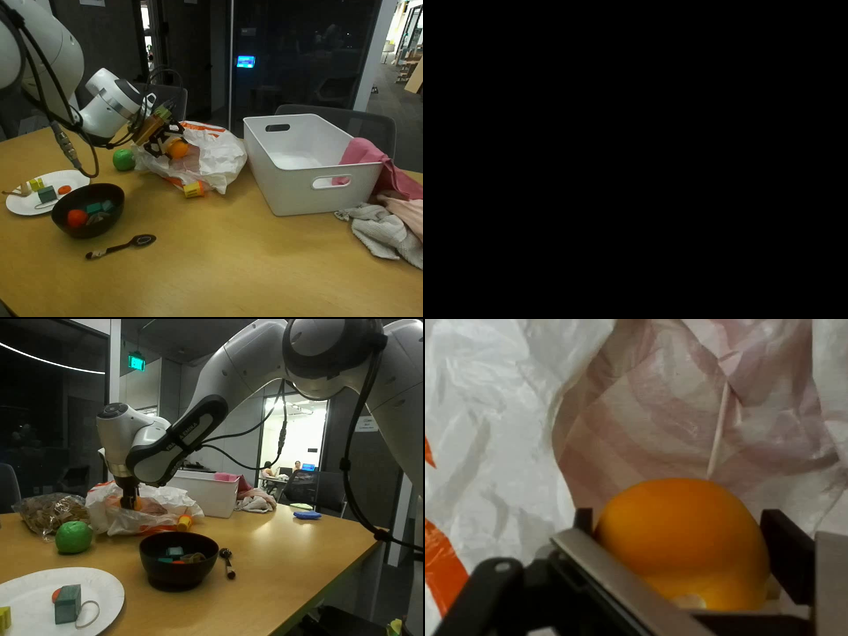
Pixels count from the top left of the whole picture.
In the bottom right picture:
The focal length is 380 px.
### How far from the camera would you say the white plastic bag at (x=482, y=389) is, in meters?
About 0.159 m

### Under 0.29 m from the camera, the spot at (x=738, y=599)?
Yes

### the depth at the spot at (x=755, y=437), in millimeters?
About 203 mm

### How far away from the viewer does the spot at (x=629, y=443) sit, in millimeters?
About 257 mm

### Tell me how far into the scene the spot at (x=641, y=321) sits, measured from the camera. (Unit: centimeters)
About 23.2 cm

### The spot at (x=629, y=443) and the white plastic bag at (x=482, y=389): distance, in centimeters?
About 11.7 cm

